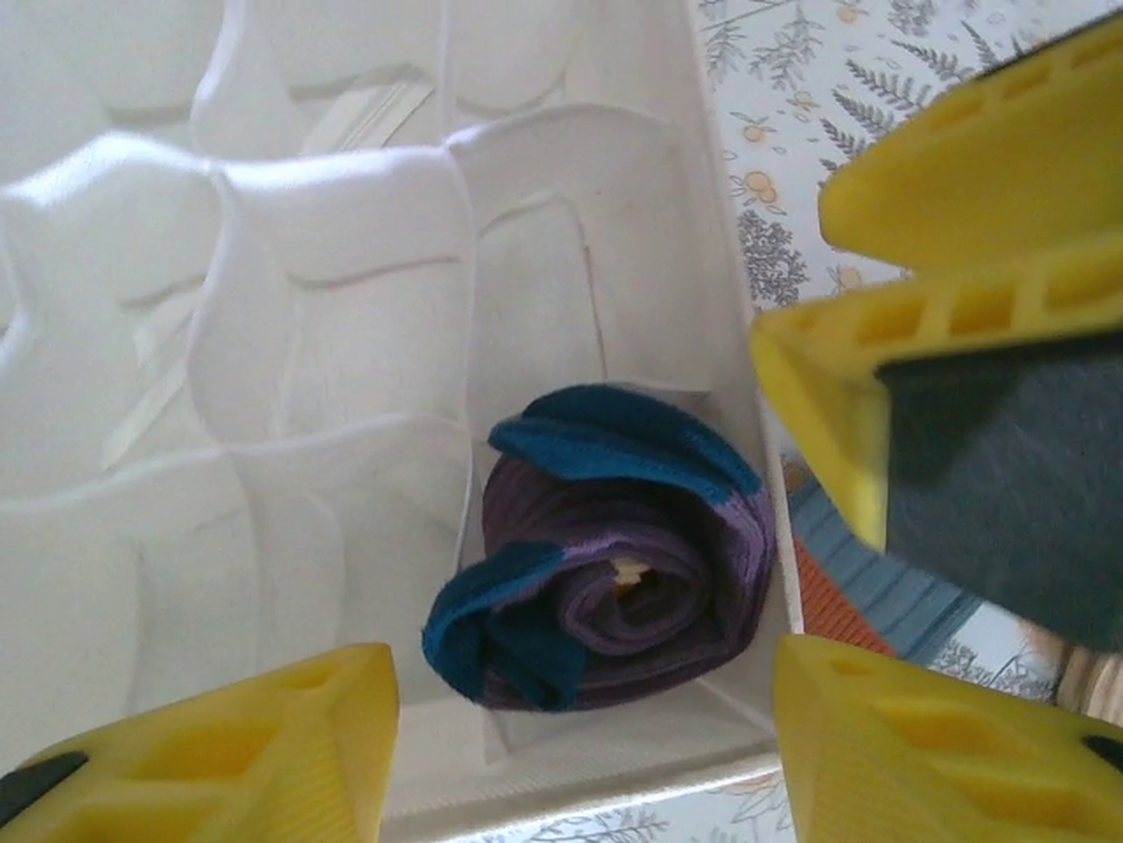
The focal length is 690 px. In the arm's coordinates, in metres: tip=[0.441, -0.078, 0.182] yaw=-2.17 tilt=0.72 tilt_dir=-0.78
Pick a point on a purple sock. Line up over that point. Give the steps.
Purple sock: pixel (606, 589)
Spot straight below the gripper: (535, 643)
Offset right in the image ≈ 0.020 m
Offset up in the image ≈ 0.012 m
Image right, in the arm's axes = (cos(yaw), sin(yaw)) = (cos(-2.17), sin(-2.17)) = (-0.564, -0.826)
Image up, in the arm's axes = (-sin(yaw), cos(yaw)) = (0.826, -0.564)
Move = offset right * image right + offset up * image up = 0.020 * (-0.564, -0.826) + 0.012 * (0.826, -0.564) = (-0.001, -0.023) m
Goal = tip + move = (0.441, -0.078) + (-0.001, -0.023) = (0.440, -0.101) m
Distance to move = sqrt((-0.001)^2 + (-0.023)^2) = 0.023 m
Lined up before the move (within 0.02 m)? 0.023 >= 0.02, so no
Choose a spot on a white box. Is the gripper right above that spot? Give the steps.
White box: pixel (264, 352)
Spot straight below the gripper: (535, 643)
Offset right in the image ≈ -0.093 m
Offset up in the image ≈ 0.100 m
Image right, in the arm's axes = (cos(yaw), sin(yaw)) = (cos(-2.17), sin(-2.17)) = (-0.564, -0.826)
Image up, in the arm's axes = (-sin(yaw), cos(yaw)) = (0.826, -0.564)
Move = offset right * image right + offset up * image up = -0.093 * (-0.564, -0.826) + 0.100 * (0.826, -0.564) = (0.135, 0.020) m
Goal = tip + move = (0.441, -0.078) + (0.135, 0.020) = (0.576, -0.058) m
Distance to move = sqrt(0.135^2 + 0.020^2) = 0.136 m
Lined up (within 0.02 m)? 0.136 >= 0.02, so no
